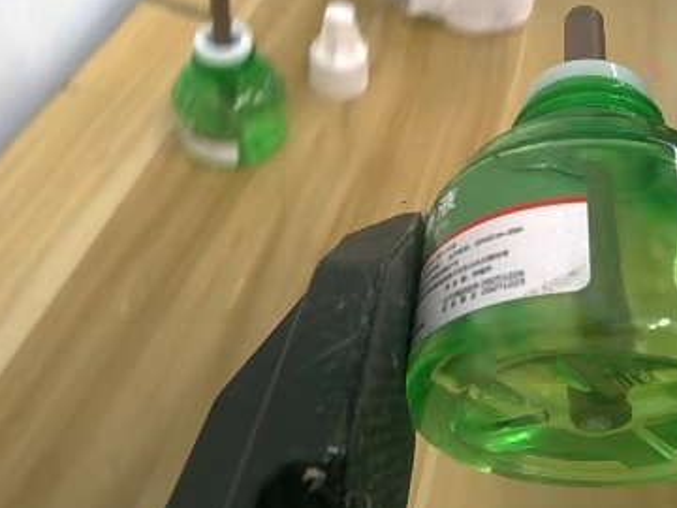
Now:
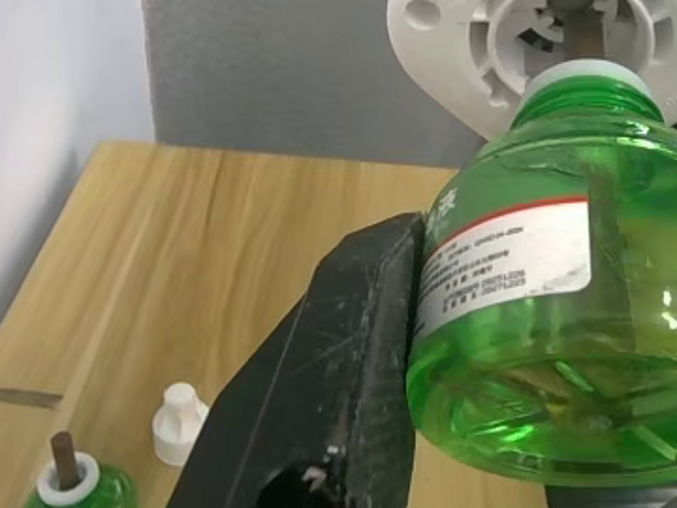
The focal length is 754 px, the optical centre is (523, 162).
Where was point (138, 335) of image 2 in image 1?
out of view
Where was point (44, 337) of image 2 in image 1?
out of view
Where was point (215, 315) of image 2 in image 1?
out of view
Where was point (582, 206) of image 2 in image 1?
moved
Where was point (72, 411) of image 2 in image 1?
hidden
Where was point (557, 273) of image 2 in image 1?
moved
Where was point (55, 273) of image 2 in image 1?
out of view
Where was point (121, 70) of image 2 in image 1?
out of view
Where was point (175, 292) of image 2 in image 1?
out of view
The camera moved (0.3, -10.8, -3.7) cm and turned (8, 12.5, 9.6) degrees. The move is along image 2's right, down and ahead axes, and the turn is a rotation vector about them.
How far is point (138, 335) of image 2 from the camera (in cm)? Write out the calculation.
In image 1: out of view, so can't triangulate
Depth by eye ≈ 41.3 cm
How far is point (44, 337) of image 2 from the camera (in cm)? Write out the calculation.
In image 1: out of view, so can't triangulate
Depth by eye ≈ 39.9 cm
